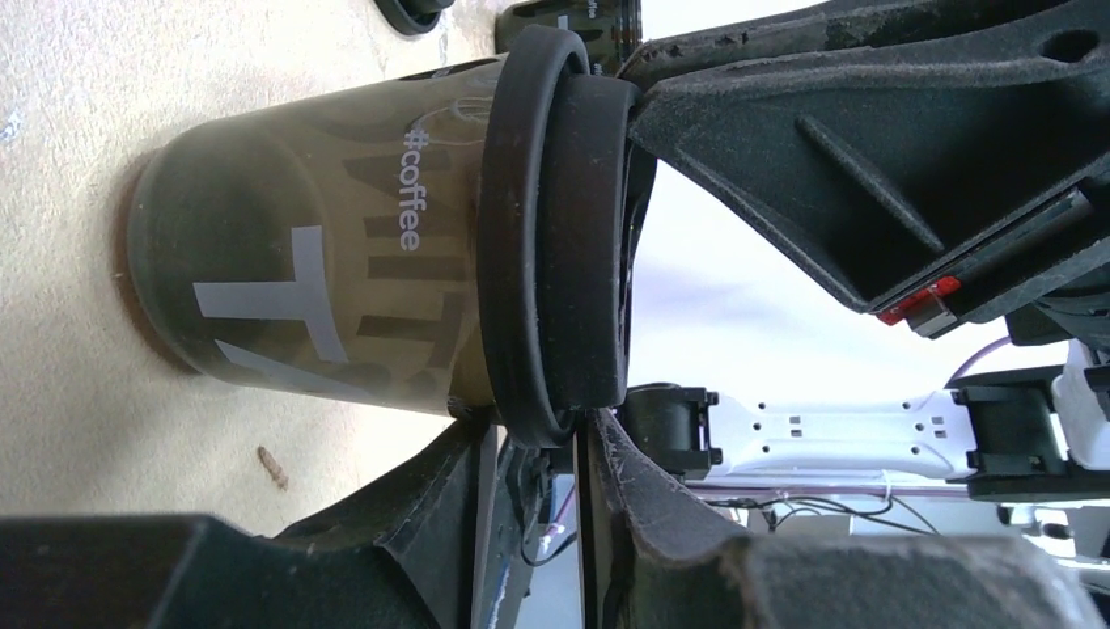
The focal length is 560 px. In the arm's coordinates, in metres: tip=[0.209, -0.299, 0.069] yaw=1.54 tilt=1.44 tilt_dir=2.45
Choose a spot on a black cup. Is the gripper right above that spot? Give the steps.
Black cup: at (301, 275)
Where the gripper would land: (278, 407)
Gap right in the image ≈ -0.053 m, ignoring height (the point only appears right of the landing spot because of the viewpoint)
Gap up in the image ≈ 0.029 m
Image right, in the arm's axes = (cos(yaw), sin(yaw)) = (cos(1.54), sin(1.54)) = (0.031, 1.000)
Image up, in the arm's axes = (-sin(yaw), cos(yaw)) = (-1.000, 0.031)
Move = gap right · image right + gap up · image up = -0.053 · (0.031, 1.000) + 0.029 · (-1.000, 0.031) = (-0.031, -0.052) m
New position = tip + move = (0.209, -0.299) + (-0.031, -0.052) = (0.178, -0.351) m
Distance to move = √((-0.031)² + (-0.052)²) = 0.061 m
Lined up (within 0.02 m)? 0.061 ≥ 0.02, so no
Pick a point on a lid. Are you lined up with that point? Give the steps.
Lid: at (551, 236)
Where the gripper would land: (278, 407)
Gap right in the image ≈ -0.055 m, ignoring height (the point only appears right of the landing spot because of the viewpoint)
Gap up in the image ≈ 0.034 m
Image right, in the arm's axes = (cos(yaw), sin(yaw)) = (cos(1.54), sin(1.54)) = (0.031, 1.000)
Image up, in the arm's axes = (-sin(yaw), cos(yaw)) = (-1.000, 0.031)
Move = gap right · image right + gap up · image up = -0.055 · (0.031, 1.000) + 0.034 · (-1.000, 0.031) = (-0.036, -0.054) m
New position = tip + move = (0.209, -0.299) + (-0.036, -0.054) = (0.173, -0.353) m
Distance to move = √((-0.036)² + (-0.054)²) = 0.065 m
Lined up (within 0.02 m)? 0.065 ≥ 0.02, so no
